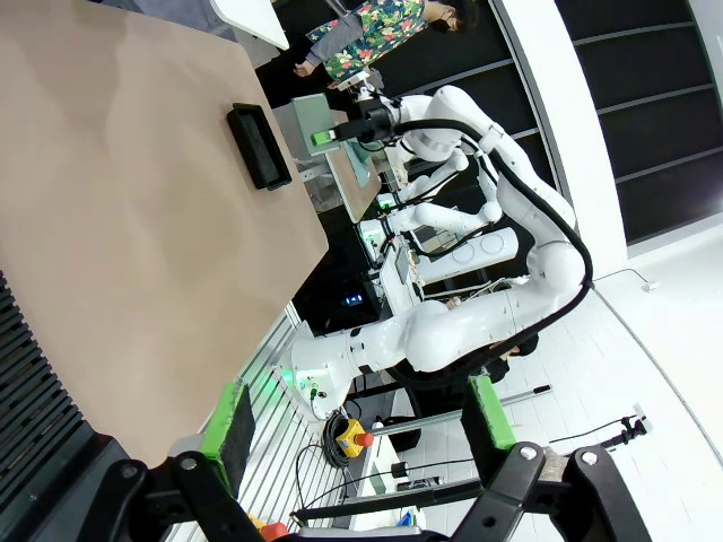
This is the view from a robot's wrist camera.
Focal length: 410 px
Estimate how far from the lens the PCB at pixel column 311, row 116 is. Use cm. 76.0 centimetres
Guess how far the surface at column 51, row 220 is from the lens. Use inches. 12.5 inches
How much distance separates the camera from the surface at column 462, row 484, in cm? 62.7 centimetres
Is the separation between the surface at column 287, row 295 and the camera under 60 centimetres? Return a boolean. False
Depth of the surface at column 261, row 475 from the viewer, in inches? 28.4 inches
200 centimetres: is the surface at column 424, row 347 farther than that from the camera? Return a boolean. False
